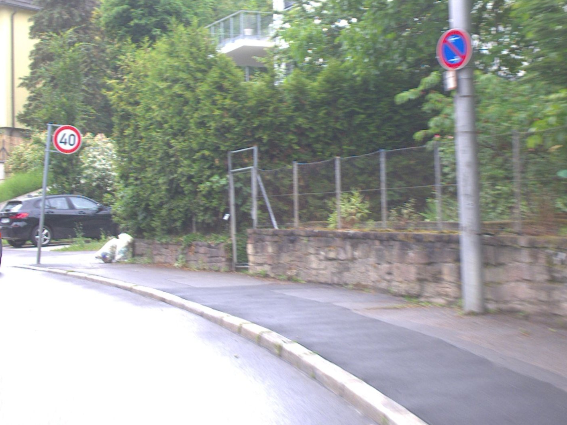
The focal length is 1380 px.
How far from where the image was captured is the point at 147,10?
66370 millimetres

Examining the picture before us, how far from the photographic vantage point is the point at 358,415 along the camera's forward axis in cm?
919

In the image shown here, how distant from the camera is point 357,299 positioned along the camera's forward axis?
17.1 m

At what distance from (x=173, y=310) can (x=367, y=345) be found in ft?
18.8

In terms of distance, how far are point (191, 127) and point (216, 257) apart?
8.38 feet

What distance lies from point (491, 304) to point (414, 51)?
1191cm

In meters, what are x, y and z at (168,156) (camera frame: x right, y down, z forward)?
(-2.27, -1.09, 27.16)

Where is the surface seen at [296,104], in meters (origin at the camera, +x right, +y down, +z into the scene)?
(0.25, -1.95, 25.09)

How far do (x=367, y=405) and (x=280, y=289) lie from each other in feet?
31.9

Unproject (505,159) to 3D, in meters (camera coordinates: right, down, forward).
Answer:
(3.59, -0.86, 22.21)

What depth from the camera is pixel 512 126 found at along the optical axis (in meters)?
21.7

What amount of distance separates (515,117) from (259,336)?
9.54 m

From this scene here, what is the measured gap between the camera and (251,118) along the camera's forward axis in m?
25.0

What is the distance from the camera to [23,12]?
220 feet

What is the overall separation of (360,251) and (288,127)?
6643 mm

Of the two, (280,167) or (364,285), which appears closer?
(364,285)

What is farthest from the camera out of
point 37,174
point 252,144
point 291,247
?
point 37,174

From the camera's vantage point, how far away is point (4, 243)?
83.9ft

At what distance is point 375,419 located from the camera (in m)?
9.00

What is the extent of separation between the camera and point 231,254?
24.6 meters

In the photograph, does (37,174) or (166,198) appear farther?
(37,174)

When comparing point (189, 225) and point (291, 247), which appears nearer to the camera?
point (291, 247)

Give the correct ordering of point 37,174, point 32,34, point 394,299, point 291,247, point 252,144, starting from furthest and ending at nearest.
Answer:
point 32,34 > point 37,174 > point 252,144 > point 291,247 > point 394,299
